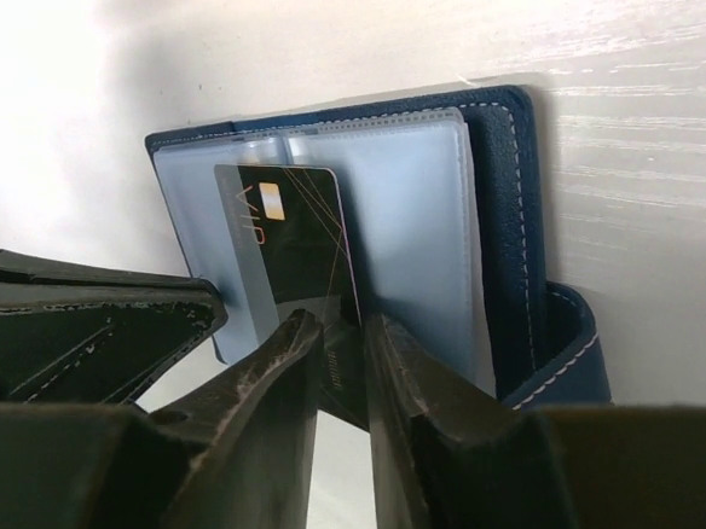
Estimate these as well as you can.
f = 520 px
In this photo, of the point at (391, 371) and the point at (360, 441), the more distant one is the point at (360, 441).
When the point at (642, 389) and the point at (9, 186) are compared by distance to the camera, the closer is the point at (642, 389).
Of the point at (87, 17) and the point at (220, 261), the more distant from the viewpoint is the point at (87, 17).
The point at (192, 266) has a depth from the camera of 8 inches.
